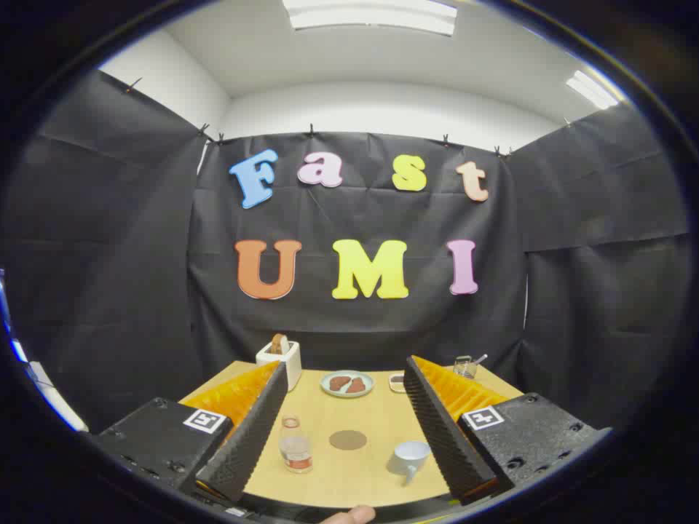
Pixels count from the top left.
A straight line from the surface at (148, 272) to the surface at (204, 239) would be 0.358 m long.
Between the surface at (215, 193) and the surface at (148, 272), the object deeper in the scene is the surface at (215, 193).
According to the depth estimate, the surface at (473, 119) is 1.313 m from the camera.
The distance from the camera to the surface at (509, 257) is 1.124 m.
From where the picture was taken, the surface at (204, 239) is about 1.033 m away.
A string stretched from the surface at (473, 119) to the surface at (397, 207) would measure 1.191 m.
